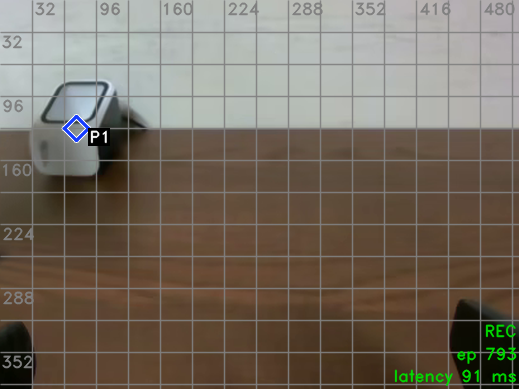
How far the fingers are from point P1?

Around 43.1 centimeters

